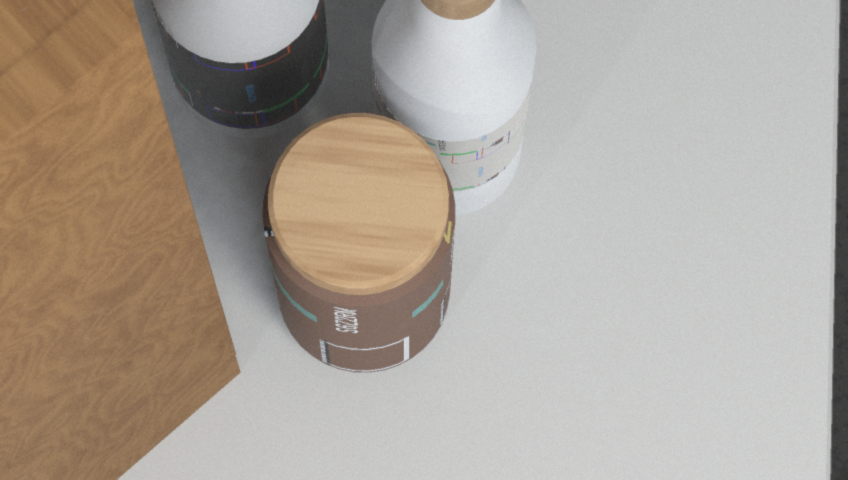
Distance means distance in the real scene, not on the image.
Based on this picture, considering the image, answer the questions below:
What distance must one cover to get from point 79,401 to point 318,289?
97 millimetres

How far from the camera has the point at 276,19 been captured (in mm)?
1050

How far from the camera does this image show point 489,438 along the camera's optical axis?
114.7 cm

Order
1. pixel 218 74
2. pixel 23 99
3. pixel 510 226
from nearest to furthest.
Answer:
pixel 23 99 → pixel 218 74 → pixel 510 226

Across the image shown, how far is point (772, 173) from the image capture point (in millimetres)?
1173

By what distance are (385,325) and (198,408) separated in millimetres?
120

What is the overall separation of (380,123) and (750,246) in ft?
0.701

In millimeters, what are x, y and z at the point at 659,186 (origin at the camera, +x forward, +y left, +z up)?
(1171, -96, 22)

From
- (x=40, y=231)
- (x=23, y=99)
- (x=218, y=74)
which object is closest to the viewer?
(x=23, y=99)

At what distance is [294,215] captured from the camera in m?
1.011

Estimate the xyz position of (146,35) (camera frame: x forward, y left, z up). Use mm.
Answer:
(1185, 115, 85)

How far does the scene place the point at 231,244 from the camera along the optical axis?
116.5 centimetres

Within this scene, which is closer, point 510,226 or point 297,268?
point 297,268

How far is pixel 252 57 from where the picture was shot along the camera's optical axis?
1.068 m

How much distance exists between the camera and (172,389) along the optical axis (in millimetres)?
1081

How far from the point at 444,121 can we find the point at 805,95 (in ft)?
0.694

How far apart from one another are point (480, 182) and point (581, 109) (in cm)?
7.6

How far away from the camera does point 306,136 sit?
40.06 inches

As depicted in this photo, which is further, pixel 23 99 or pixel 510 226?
pixel 510 226

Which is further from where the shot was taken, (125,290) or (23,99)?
(125,290)

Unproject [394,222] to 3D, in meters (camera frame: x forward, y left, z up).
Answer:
(1.010, 0.010, 0.006)

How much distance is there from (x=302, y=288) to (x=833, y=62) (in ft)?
0.923

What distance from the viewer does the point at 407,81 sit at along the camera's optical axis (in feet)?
3.354
